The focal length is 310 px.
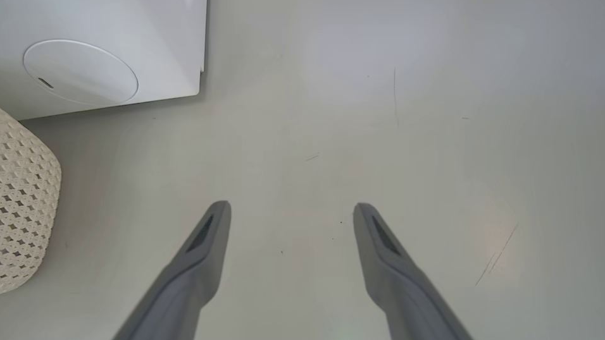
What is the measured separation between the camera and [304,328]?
270mm

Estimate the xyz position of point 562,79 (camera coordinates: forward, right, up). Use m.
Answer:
(0.352, 0.286, 0.100)

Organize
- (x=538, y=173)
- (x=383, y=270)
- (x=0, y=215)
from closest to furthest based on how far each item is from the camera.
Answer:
(x=383, y=270) < (x=0, y=215) < (x=538, y=173)

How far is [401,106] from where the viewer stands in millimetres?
349

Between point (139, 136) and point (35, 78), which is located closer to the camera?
point (35, 78)

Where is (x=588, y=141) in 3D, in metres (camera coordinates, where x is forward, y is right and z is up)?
(0.322, 0.287, 0.028)

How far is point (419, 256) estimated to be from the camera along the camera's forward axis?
288 mm

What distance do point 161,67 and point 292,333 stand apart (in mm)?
276

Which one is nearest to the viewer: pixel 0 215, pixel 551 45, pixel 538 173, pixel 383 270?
pixel 383 270

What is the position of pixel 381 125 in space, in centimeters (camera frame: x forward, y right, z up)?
(34.2, 8.5, 4.8)

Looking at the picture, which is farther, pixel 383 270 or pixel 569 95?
pixel 569 95

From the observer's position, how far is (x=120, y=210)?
12.76 inches

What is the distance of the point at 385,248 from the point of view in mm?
85

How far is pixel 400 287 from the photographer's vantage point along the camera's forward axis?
0.074 meters

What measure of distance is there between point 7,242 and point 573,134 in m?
0.552

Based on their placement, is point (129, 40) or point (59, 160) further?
point (59, 160)

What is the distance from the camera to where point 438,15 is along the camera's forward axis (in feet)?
1.303

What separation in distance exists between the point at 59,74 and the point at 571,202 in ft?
1.660

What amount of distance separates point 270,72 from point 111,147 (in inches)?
8.28

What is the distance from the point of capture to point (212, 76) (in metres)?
0.382

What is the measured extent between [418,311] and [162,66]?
310 mm

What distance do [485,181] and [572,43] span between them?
21.9 centimetres

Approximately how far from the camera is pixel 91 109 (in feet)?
1.241
